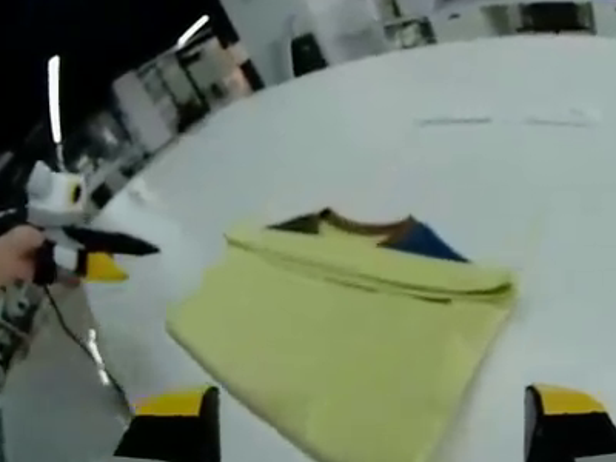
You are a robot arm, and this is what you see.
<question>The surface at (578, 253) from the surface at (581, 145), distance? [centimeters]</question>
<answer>Best guess: 17.8 cm.</answer>
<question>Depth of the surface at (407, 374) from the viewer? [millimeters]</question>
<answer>About 190 mm from the camera.</answer>
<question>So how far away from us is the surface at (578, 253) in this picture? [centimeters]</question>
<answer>That's 19.3 cm.</answer>
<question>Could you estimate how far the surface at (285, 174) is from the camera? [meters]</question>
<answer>It's 0.568 m away.</answer>
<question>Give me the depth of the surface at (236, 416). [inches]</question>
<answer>Maybe 9.7 in.</answer>
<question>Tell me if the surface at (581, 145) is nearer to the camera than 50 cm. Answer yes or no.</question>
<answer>yes</answer>
